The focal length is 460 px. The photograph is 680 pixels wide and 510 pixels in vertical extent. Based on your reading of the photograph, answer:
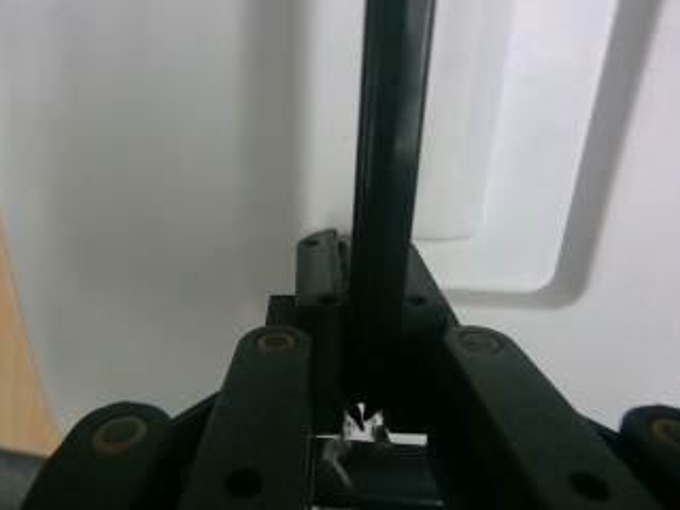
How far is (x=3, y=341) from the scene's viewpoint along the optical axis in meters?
0.34

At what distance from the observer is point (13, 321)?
1.106 ft

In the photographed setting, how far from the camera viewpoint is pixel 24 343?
34.4 centimetres

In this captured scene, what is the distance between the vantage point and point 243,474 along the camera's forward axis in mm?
51
